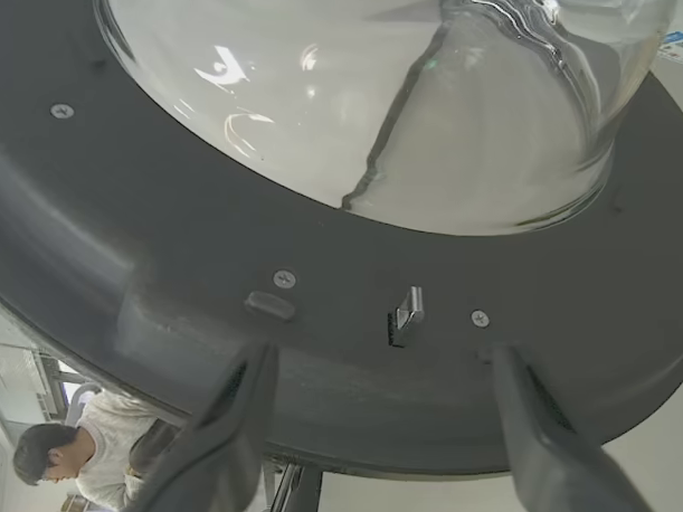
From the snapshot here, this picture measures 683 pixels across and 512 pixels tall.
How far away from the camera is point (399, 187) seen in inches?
6.61

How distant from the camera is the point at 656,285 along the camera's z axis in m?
0.175

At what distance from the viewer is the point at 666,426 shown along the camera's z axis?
23.96 inches

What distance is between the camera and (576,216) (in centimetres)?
17.6

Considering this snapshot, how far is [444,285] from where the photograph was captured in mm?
161

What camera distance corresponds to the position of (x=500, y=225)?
0.546ft

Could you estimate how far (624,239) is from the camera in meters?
0.178

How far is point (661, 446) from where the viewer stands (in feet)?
1.992

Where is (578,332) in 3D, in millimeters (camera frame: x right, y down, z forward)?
(70, 23, 161)

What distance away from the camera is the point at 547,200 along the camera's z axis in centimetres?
17.3
